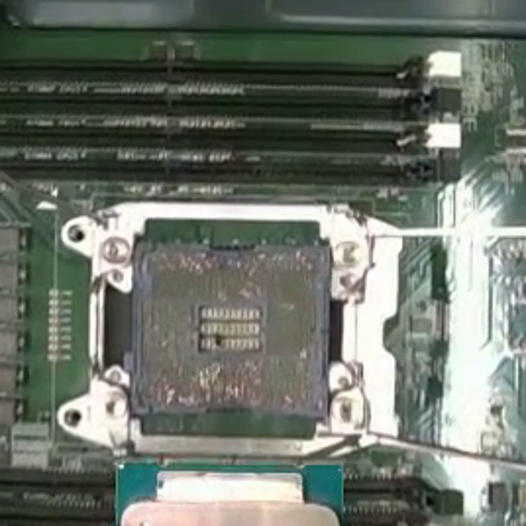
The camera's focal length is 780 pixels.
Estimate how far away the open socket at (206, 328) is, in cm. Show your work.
Actual size ~ 8.6 cm
Edge pixels: (91, 326), (383, 332)
Size in pixels = sqrt((383 - 91)**2 + (332 - 326)**2) = 292 px
Depth = focal length * actual size / size in pixels = 780 * 8.6 / 292 = 23.0 cm
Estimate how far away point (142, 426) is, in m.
0.236
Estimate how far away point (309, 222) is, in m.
0.236
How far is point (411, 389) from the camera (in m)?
0.237
